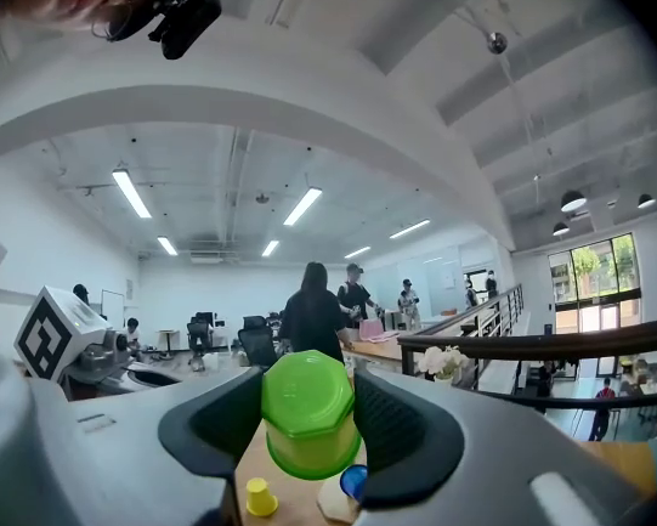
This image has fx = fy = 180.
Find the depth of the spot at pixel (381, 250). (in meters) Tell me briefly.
It's 6.48 m away.
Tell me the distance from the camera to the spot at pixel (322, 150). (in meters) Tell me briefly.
I'd say 2.84 m.
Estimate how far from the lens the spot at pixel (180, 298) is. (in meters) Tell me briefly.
It's 4.27 m away.
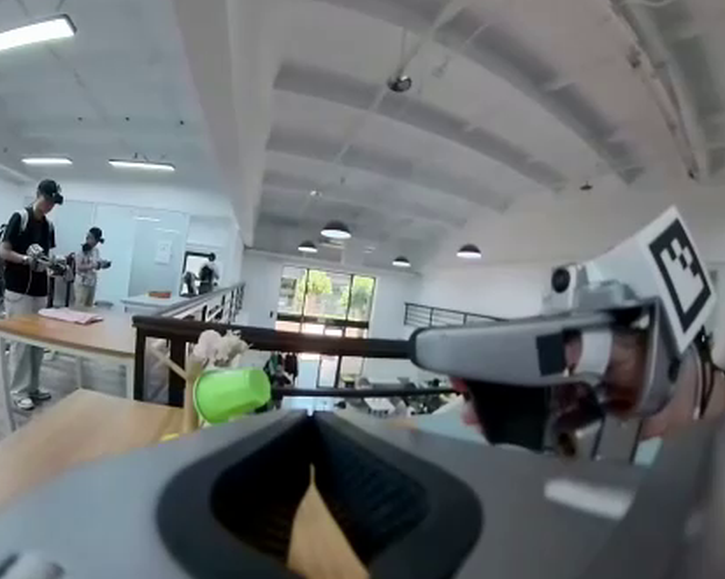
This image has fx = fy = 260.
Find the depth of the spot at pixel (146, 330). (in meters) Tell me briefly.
It's 0.75 m away.
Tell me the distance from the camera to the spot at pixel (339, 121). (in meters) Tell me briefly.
I'd say 3.65 m.
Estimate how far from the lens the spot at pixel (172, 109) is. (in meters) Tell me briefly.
It's 2.99 m away.
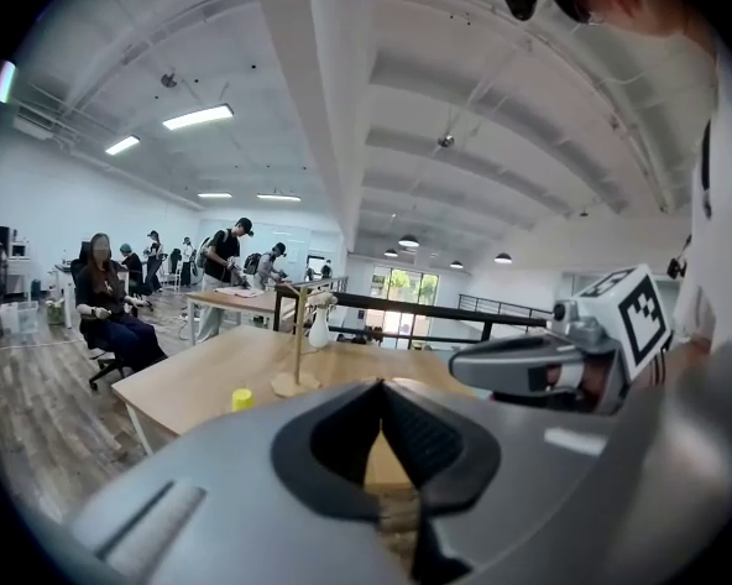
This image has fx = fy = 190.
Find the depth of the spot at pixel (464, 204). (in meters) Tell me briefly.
It's 4.37 m away.
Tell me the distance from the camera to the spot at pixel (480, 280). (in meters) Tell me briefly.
I'd say 6.31 m.
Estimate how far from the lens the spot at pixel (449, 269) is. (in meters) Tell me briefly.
It's 6.47 m away.
